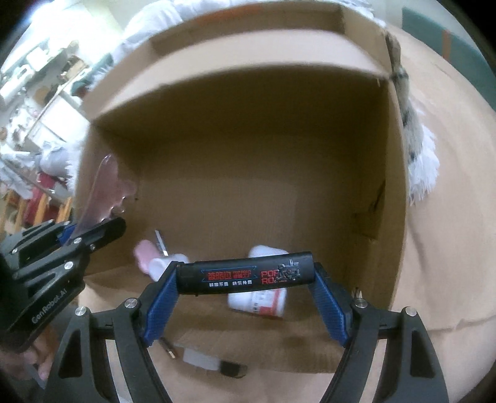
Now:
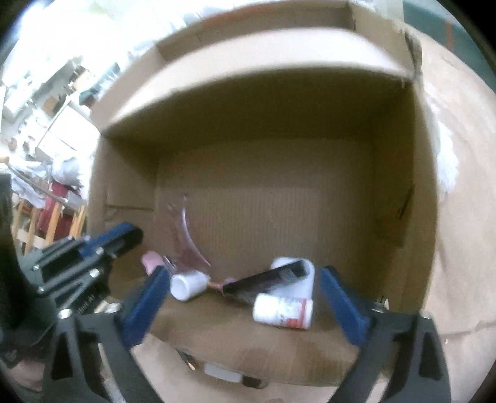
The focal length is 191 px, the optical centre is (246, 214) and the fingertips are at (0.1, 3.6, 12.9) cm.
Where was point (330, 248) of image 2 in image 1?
[308, 240]
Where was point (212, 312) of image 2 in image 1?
[190, 299]
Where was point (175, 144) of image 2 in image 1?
[162, 137]
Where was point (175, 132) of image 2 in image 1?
[162, 124]
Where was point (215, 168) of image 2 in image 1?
[201, 161]
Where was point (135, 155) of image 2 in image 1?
[122, 147]
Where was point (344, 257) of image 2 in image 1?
[322, 250]
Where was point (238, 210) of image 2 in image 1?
[221, 202]
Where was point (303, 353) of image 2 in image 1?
[279, 341]
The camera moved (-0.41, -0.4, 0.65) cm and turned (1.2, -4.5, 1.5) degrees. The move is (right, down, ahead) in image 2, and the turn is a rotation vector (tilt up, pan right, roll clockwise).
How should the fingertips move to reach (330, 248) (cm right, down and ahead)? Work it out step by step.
Same point in image 1: (308, 240)
Lens distortion: small
Corrected for the turn = (308, 240) rotated by (-1.2, 4.5, -1.5) degrees = (326, 243)
Parallax in y = 243 - 248 = -5 px, too small to triangulate
Depth ≈ 16.4 cm
Right of the camera ≈ 7.8 cm
Down from the camera ≈ 3.1 cm
From the fingertips = (right, down, depth) - fingertips = (7.8, 3.1, 16.4) - (0.1, 3.6, 12.9) = (7.7, -0.5, 3.5) cm
Would closing now pinch that exact spot? no
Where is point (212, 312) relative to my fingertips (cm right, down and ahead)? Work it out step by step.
Same point in image 1: (190, 299)
Lens distortion: too large to triangulate
Depth ≈ 16.3 cm
Right of the camera ≈ -3.3 cm
Down from the camera ≈ 9.2 cm
From the fingertips = (right, down, depth) - fingertips = (-3.3, 9.2, 16.3) - (0.1, 3.6, 12.9) = (-3.4, 5.6, 3.4) cm
Would closing now pinch that exact spot? no
